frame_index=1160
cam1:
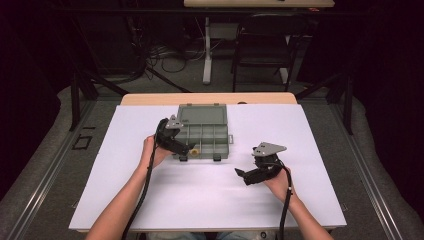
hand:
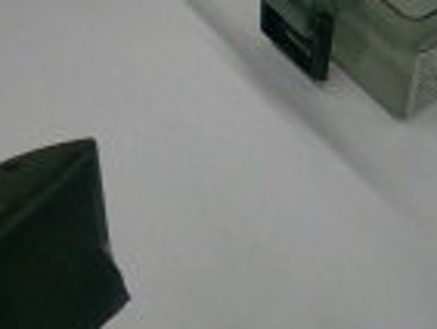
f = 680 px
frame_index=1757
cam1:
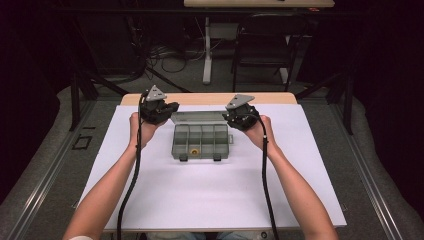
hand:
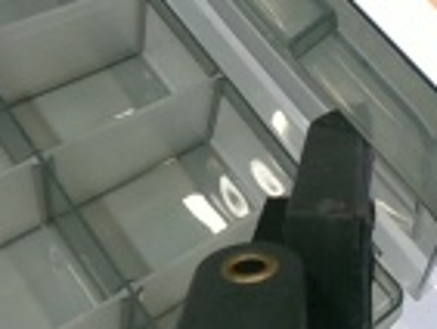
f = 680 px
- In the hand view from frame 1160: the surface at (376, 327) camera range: 15.5 cm
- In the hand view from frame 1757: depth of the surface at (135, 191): 25.6 cm
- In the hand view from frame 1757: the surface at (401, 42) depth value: 31.2 cm
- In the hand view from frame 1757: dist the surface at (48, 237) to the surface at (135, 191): 3.2 cm
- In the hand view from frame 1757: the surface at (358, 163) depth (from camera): 7.8 cm
